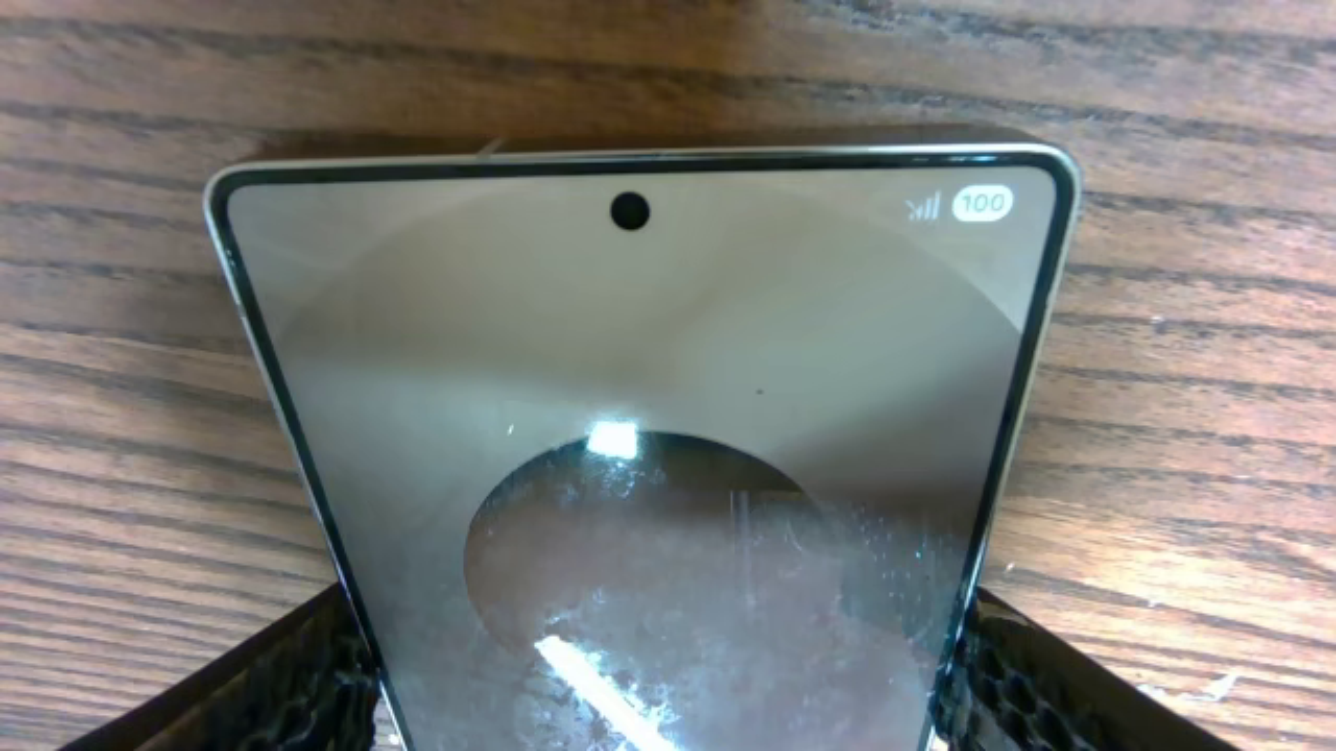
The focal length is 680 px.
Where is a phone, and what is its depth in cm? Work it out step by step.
Location: (648, 366)
Edges: (301, 466), (1016, 434)
Size in the image = sqrt((1016 - 301)^2 + (466 - 434)^2) = 716 px
Real size: about 8.5 cm
Depth = focal length * real size / size in the image = 680 * 8.5 / 716 = 8.1 cm
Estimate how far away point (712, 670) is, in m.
0.096
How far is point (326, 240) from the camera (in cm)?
6.8
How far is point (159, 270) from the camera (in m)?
0.072
